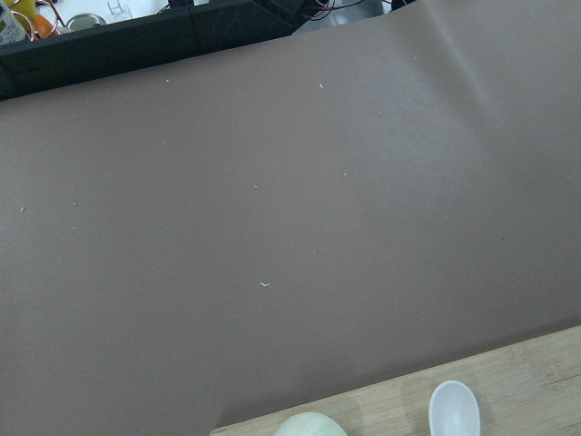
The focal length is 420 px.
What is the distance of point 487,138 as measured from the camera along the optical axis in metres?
0.42

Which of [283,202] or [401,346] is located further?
[283,202]

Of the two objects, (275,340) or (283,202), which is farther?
(283,202)

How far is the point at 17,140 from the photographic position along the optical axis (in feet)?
1.36

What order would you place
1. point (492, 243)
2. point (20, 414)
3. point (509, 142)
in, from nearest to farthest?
point (20, 414) → point (492, 243) → point (509, 142)

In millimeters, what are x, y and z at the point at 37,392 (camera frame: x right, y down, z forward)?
(-197, 134, 327)

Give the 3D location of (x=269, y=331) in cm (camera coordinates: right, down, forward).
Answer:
(-1.8, 9.2, 34.9)

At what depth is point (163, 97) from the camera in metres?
0.44

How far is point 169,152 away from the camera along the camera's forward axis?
41.2cm

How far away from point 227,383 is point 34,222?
0.23m

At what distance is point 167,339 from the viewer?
345mm

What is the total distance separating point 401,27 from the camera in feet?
1.57

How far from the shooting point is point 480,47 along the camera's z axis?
0.47 metres

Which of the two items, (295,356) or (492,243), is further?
(492,243)

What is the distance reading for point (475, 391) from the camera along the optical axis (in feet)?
1.05

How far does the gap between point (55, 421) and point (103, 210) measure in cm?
17.6

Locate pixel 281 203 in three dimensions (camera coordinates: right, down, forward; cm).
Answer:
(-0.8, -1.5, 39.3)

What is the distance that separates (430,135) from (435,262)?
0.438 feet

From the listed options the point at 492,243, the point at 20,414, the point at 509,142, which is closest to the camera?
the point at 20,414

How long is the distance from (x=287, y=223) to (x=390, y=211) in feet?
0.32

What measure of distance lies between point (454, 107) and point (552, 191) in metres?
0.12

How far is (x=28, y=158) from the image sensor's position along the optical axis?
406mm

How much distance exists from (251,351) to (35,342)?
17.5cm
